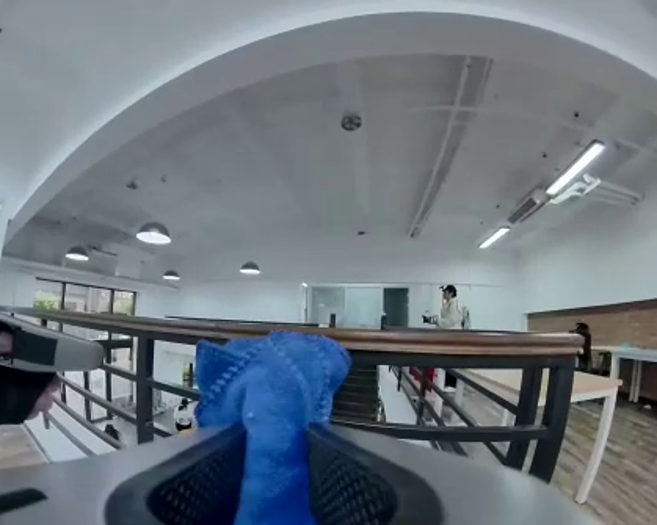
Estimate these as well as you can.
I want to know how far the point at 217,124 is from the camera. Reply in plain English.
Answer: 2.90 meters, roughly.
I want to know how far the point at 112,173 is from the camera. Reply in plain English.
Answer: 3.12 meters, roughly.
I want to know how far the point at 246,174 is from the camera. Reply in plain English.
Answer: 4.11 meters, roughly.
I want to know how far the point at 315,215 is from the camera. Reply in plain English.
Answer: 5.90 meters, roughly.
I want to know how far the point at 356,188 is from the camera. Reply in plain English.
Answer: 4.78 meters, roughly.
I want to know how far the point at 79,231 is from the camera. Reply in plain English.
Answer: 4.32 meters, roughly.
